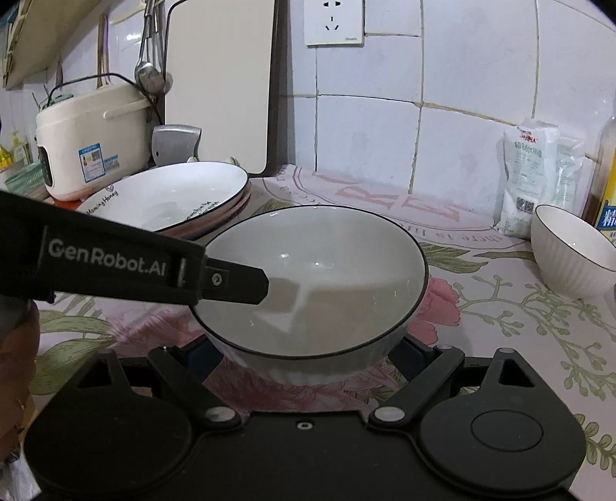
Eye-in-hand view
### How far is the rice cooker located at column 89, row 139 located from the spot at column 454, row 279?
approx 23.9in

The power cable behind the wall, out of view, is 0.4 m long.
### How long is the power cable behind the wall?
0.4 m

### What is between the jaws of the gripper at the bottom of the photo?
A white bowl with a dark rim is between the jaws.

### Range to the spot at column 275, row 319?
6.2in, roughly.

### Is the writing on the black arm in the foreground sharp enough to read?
Yes, it is readable.

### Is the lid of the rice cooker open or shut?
The rice cooker's lid is shut.

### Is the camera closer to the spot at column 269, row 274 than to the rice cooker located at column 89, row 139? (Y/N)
Y

